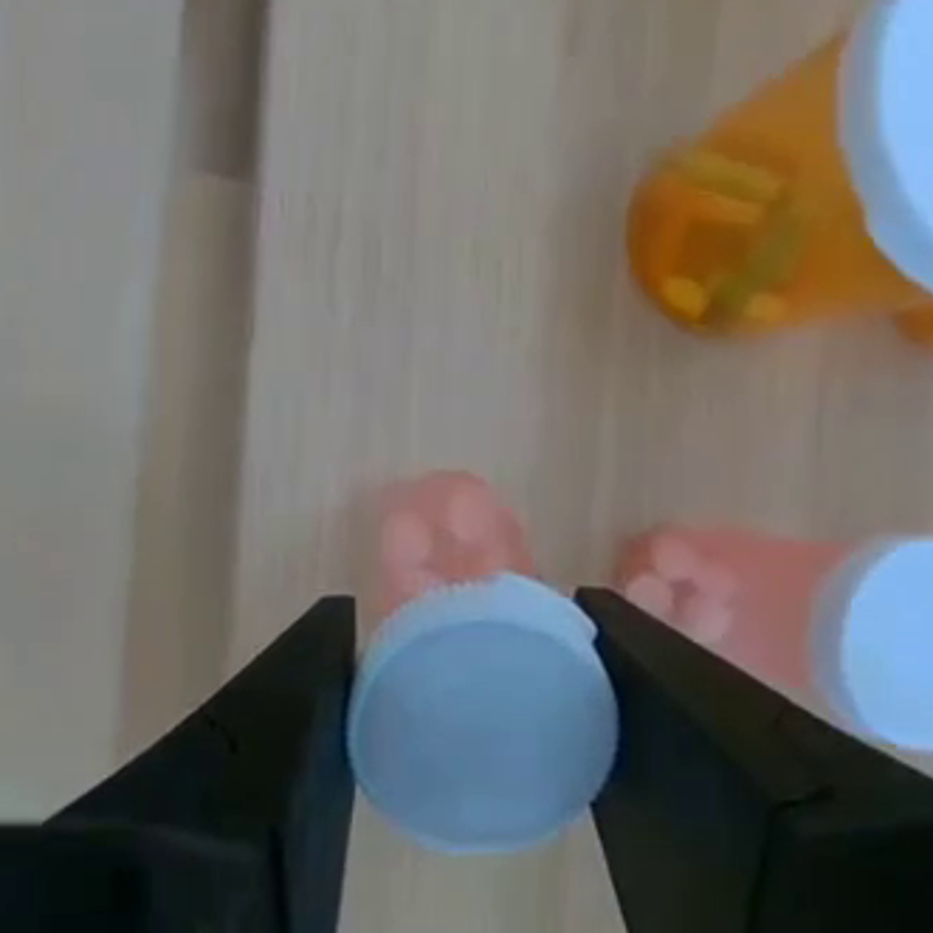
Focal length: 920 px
fingertips to the pink bottle @ (460,669)	2.6 centimetres.
